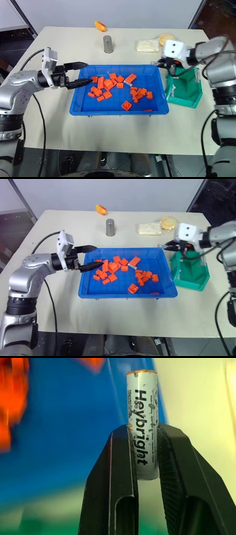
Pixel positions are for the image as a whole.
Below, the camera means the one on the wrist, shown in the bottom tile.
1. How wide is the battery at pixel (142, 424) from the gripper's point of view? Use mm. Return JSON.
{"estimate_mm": 12}
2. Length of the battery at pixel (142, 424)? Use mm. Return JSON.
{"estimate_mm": 44}
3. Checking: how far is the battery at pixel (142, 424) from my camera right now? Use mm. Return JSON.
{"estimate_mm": 87}
